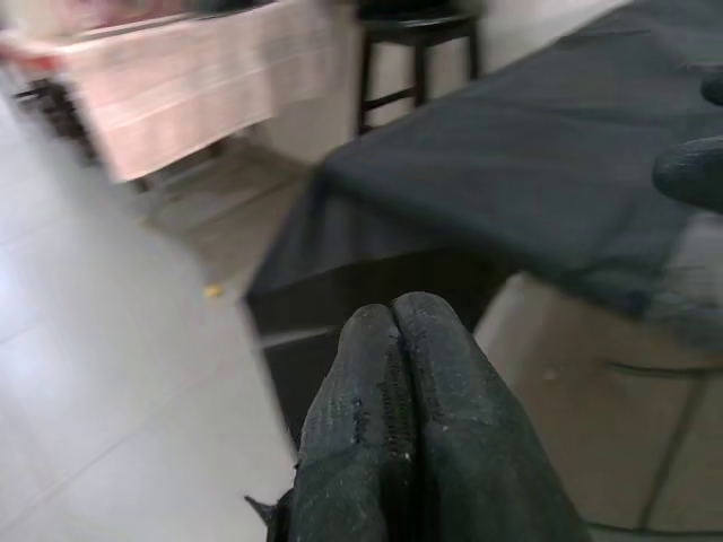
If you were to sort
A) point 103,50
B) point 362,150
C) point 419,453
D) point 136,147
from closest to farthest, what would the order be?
point 419,453
point 362,150
point 103,50
point 136,147

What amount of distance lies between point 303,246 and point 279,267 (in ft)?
0.099

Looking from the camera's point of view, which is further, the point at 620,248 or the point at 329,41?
the point at 329,41

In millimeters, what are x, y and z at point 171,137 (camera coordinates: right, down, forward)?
(-331, -231, 754)

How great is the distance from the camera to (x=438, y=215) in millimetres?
271

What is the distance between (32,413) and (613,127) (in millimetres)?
1143

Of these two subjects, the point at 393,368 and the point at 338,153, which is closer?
the point at 393,368

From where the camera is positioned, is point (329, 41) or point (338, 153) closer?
point (338, 153)

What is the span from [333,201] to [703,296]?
0.224 meters

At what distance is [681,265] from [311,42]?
0.817 metres

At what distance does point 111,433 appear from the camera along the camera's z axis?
2.931 feet

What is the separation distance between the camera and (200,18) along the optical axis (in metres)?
0.721

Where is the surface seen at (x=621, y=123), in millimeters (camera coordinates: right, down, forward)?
(170, -102, 304)

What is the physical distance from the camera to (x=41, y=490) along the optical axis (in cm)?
81.6

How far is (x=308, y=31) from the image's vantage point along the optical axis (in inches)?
32.78

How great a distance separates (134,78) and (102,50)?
54 mm

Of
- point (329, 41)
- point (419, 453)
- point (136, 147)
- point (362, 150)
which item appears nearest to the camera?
point (419, 453)

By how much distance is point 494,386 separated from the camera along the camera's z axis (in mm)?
65

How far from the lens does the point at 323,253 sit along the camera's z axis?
0.337m

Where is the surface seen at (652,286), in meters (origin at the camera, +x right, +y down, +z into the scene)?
(0.123, 0.005, 0.198)

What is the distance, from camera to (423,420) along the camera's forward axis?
63mm

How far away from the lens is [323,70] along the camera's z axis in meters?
0.882
